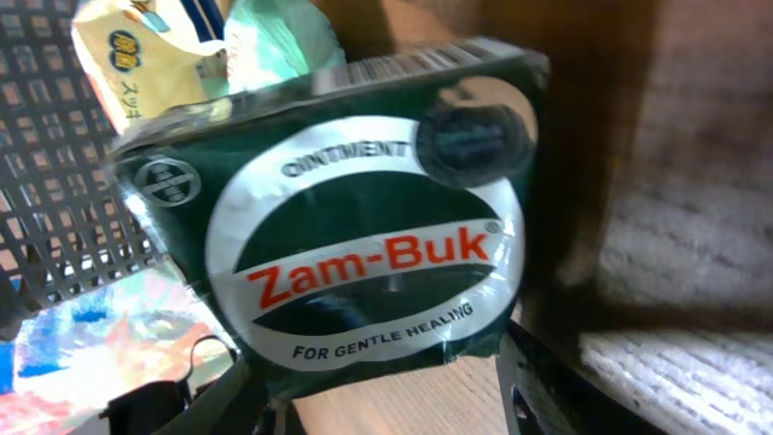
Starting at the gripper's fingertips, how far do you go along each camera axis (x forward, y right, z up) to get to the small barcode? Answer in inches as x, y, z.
[-1.2, 0.6, 2.4]
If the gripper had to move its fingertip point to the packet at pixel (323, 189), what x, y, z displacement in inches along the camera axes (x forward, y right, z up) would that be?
[-1.3, -0.4, 1.5]
